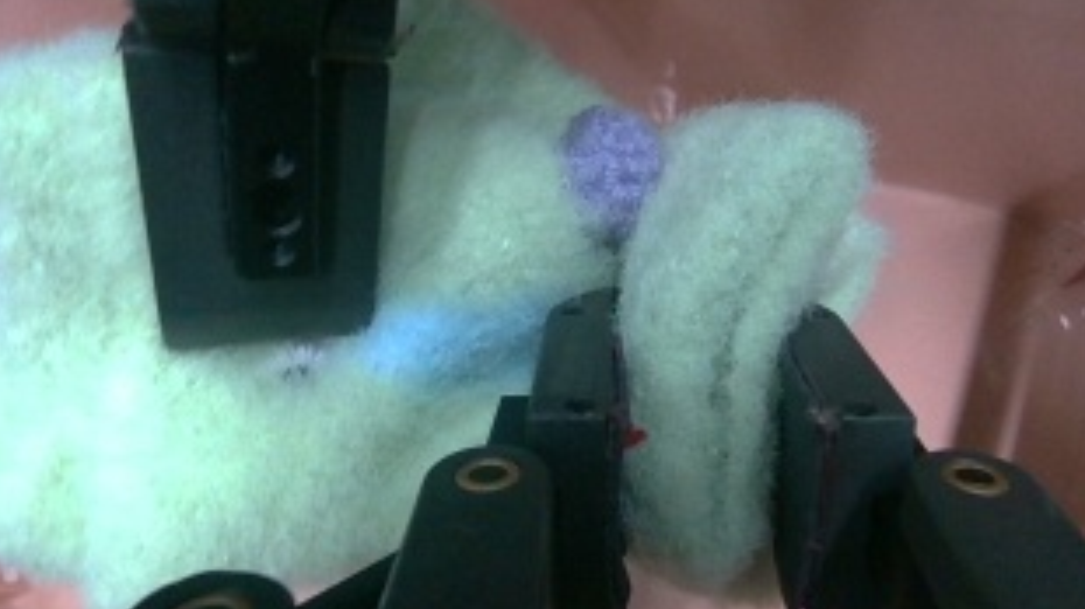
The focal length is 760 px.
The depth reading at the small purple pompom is 10.1 cm.
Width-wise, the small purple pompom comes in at 1.2 cm.
